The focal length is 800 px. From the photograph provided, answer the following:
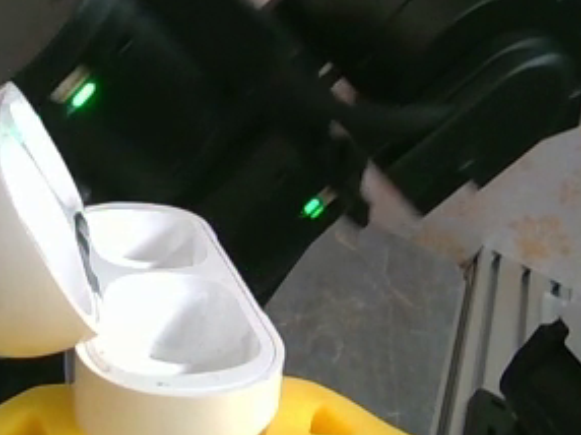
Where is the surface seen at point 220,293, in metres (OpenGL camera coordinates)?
(-0.007, -0.008, -0.083)

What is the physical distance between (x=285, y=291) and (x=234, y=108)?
45.2 centimetres

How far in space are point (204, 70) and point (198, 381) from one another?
0.425 ft

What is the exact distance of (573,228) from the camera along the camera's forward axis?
793 mm

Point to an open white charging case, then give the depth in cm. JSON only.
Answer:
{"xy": [169, 429], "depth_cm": 7.4}

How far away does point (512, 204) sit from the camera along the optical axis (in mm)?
797

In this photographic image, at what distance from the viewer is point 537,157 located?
2.525 ft

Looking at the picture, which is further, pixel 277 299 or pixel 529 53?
pixel 277 299

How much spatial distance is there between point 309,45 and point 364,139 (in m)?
0.051

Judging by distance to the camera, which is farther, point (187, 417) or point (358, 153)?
point (358, 153)

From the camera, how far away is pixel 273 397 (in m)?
0.080

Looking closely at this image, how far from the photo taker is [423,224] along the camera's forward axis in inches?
32.77

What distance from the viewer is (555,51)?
213mm

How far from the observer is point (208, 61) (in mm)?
193

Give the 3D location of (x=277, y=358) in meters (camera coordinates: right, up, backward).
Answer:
(-0.002, -0.014, -0.080)

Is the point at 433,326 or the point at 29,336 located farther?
the point at 433,326

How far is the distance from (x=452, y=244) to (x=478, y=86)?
642mm

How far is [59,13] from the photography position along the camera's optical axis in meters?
0.166
